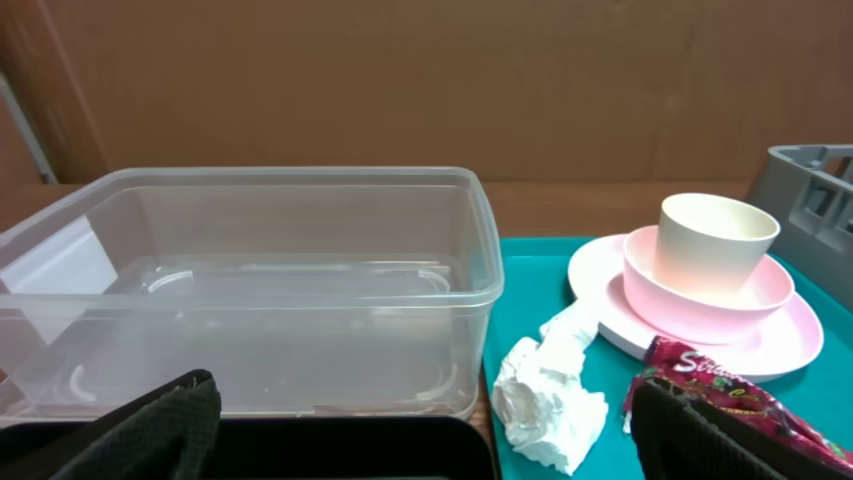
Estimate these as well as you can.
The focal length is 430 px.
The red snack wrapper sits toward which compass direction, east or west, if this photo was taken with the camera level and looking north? east
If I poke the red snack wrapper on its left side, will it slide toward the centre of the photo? no
